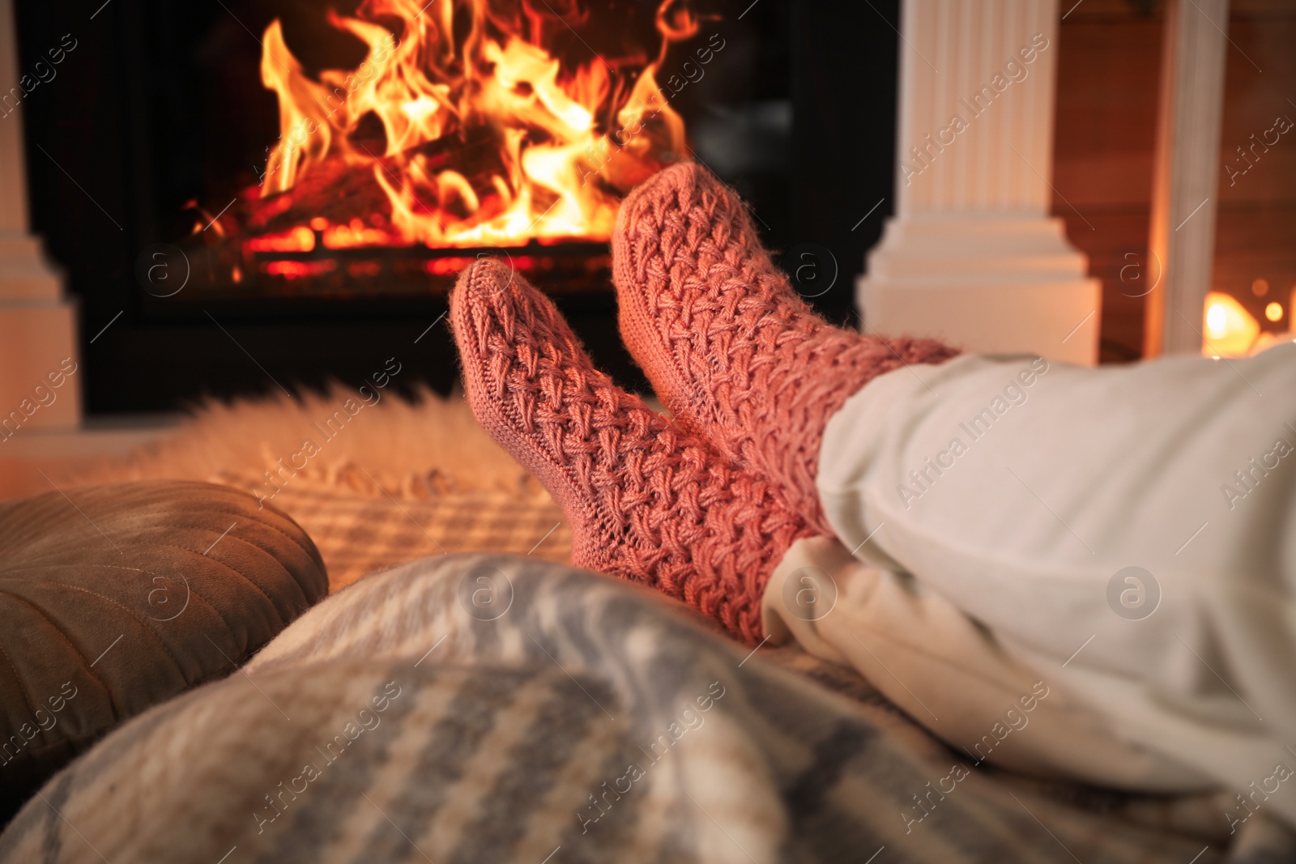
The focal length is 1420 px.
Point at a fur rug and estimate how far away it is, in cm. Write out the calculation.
Position in the image: (334, 444)
Endpoints: (78, 472), (544, 491)
Size in the image = √((544 − 78)² + (491 − 472)²) = 466 px
Actual size ≈ 41.7 cm
Distance from the camera = focal length × actual size ÷ size in the image = 1420 × 41.7 ÷ 466 = 127.1 cm
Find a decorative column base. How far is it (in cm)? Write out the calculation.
Position in the image: (982, 287)
Endpoints: (868, 268), (1099, 302)
Size in the image = √((1099 − 868)² + (302 − 268)²) = 233 px
Actual size ≈ 24.3 cm
Distance from the camera = focal length × actual size ÷ size in the image = 1420 × 24.3 ÷ 233 = 148.1 cm
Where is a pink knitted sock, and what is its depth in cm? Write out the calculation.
Position in the image: (616, 457)
Endpoints: (453, 297), (758, 600)
Size in the image = √((758 − 453)² + (600 − 297)²) = 430 px
Actual size ≈ 24.5 cm
Distance from the camera = focal length × actual size ÷ size in the image = 1420 × 24.5 ÷ 430 = 80.9 cm
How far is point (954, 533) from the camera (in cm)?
55.4
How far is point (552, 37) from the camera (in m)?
1.45
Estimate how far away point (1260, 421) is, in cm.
50.7
